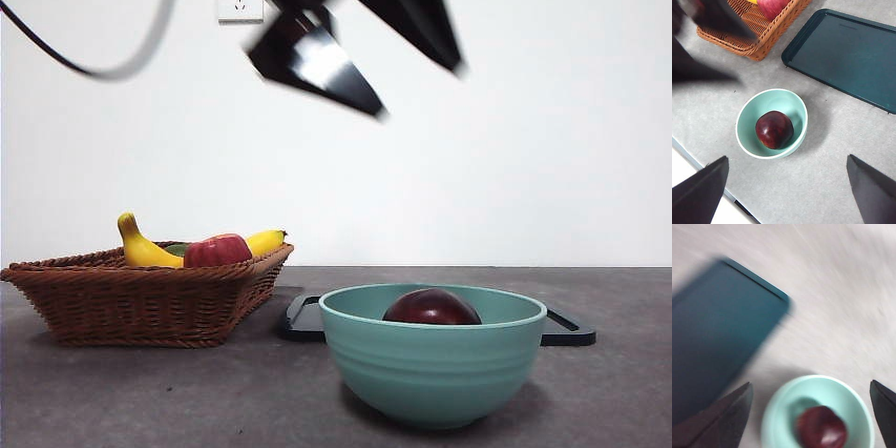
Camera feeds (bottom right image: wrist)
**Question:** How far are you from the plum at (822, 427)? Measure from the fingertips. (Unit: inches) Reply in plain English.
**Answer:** Right now, the plum at (822, 427) is 5.2 inches from the gripper tips.

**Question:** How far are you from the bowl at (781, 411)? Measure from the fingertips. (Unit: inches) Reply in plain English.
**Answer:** Right now, the bowl at (781, 411) is 7.1 inches from the gripper tips.

